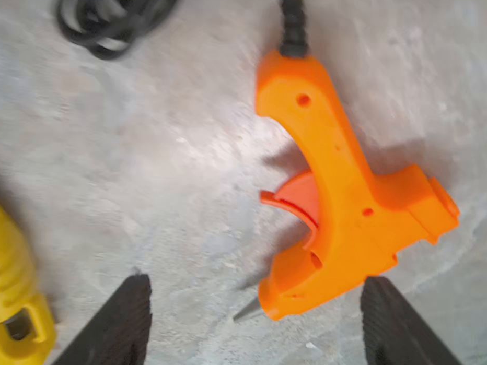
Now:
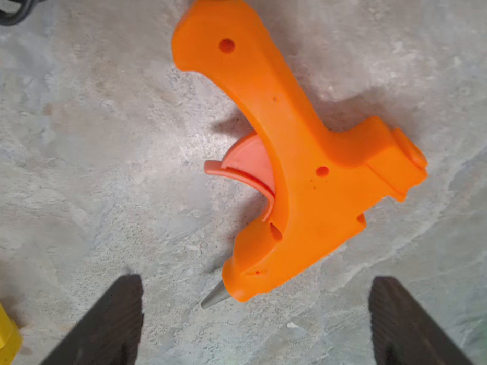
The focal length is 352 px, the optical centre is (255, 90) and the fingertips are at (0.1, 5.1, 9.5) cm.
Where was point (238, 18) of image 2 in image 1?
[314, 77]
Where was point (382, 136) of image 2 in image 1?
[422, 185]
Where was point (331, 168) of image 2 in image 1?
[376, 210]
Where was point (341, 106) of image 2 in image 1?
[385, 152]
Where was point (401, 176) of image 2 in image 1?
[437, 222]
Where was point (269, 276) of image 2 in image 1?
[304, 300]
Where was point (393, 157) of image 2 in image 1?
[432, 206]
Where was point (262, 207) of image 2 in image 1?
[302, 236]
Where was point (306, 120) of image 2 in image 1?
[361, 168]
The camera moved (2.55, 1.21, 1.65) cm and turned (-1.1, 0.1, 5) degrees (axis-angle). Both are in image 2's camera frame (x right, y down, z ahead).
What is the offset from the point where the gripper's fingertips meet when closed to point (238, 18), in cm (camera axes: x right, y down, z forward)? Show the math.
In image 1: (314, 77)
Lens distortion: small
Without the rotation = (314, 77) rotated by (1.1, -0.1, -5) degrees = (312, 65)
Disparity in x = 312 - 238 = 74 px
Pixels from centre = 312 - 255 = 57 px
Depth = (focal length * move right - pixels from centre * move ahead) / disparity = (352 * 2.55 - 57 * 1.65) / 74 = (897.6 - 94.05) / 74 = 803.55 / 74 = 10.9 cm
Right of the camera = (x - centre x) * depth / focal length = (238 - 255) * 10.9 / 352 = -0.5 cm
Down from the camera = (y - centre y) * depth / focal length = (18 - 90) * 10.9 / 352 = -2.2 cm
From the fingertips = (right, down, depth) - fingertips = (-0.5, -2.2, 10.9) - (0.1, 5.1, 9.5) = (-0.6, -7.3, 1.4) cm
Would the fingertips close on that exact spot? no
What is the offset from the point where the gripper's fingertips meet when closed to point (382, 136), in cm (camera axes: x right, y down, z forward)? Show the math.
In image 1: (422, 185)
Lens distortion: small
Without the rotation = (422, 185) rotated by (1.1, -0.1, -5) degrees = (428, 163)
Disparity in x = 428 - 382 = 46 px
Pixels from centre = 428 - 255 = 173 px
Depth = (focal length * move right - pixels from centre * move ahead) / disparity = (352 * 2.55 - 173 * 1.65) / 46 = (897.6 - 285.45) / 46 = 612.15 / 46 = 13.3 cm
Right of the camera = (x - centre x) * depth / focal length = (382 - 255) * 13.3 / 352 = 4.8 cm
Down from the camera = (y - centre y) * depth / focal length = (136 - 90) * 13.3 / 352 = 1.7 cm
From the fingertips = (right, down, depth) - fingertips = (4.8, 1.7, 13.3) - (0.1, 5.1, 9.5) = (4.7, -3.4, 3.8) cm
Would the fingertips close on that exact spot? no
